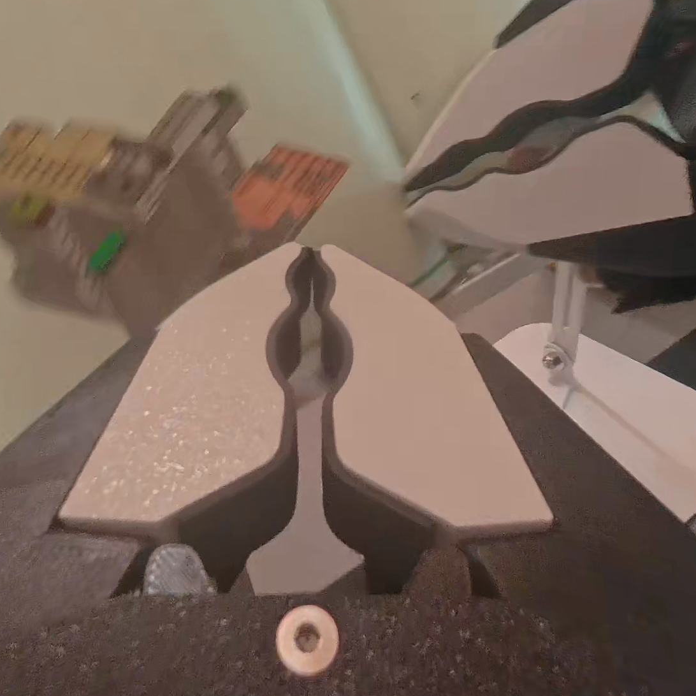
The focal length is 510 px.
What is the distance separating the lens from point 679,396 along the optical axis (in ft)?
1.126

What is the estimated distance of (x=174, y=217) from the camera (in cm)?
16.6

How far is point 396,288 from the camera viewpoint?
0.108 m

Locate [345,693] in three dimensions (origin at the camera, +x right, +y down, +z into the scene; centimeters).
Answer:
(-0.1, 3.0, 5.0)

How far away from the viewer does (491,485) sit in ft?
0.238

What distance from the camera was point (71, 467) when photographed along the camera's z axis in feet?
0.227

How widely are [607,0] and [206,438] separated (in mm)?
140

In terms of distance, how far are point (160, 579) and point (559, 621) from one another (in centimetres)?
4.3

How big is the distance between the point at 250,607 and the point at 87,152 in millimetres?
160

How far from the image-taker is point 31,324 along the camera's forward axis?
0.556 feet

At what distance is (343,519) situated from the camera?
0.250ft

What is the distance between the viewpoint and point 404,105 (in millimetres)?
193

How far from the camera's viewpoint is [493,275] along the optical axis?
209mm

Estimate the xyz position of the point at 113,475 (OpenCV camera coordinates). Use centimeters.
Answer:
(-3.1, 1.6, 6.9)

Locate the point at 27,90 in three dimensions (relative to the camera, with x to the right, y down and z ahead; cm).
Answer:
(-10.8, -8.7, 15.6)
